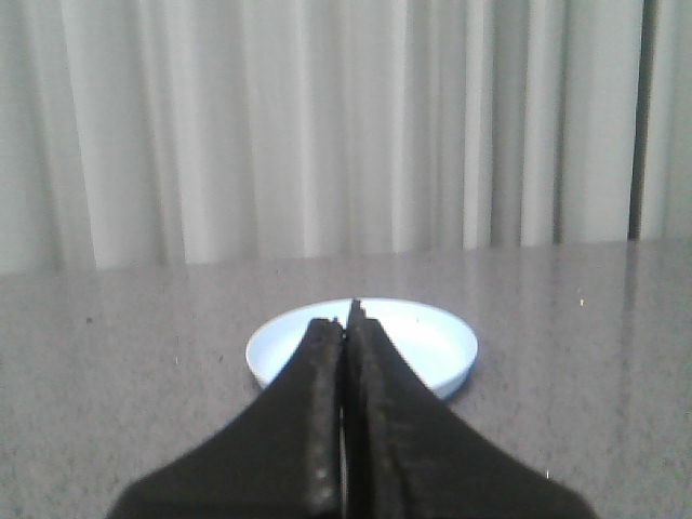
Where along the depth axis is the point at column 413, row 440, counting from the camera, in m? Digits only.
0.072
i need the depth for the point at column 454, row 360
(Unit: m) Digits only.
0.424
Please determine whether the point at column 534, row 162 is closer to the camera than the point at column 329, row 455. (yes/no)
no
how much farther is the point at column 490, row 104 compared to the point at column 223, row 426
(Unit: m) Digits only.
0.391
